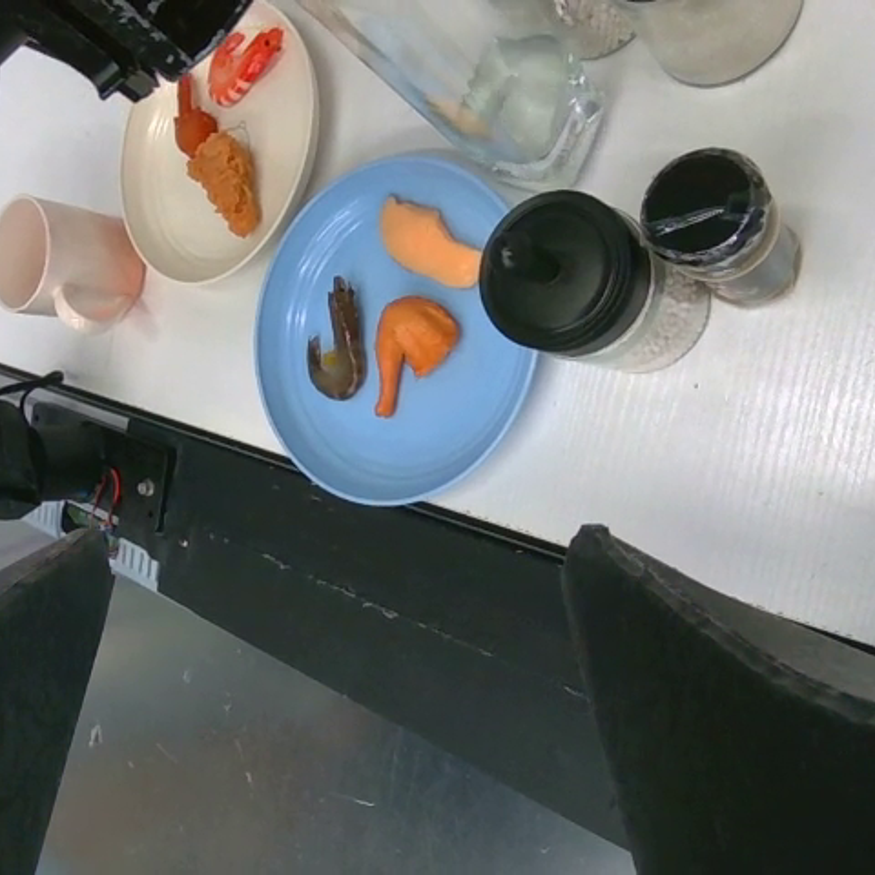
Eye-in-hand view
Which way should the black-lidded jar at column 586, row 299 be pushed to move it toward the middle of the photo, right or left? left
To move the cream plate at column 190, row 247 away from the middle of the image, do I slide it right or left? left
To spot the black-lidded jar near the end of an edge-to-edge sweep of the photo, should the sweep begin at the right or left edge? left
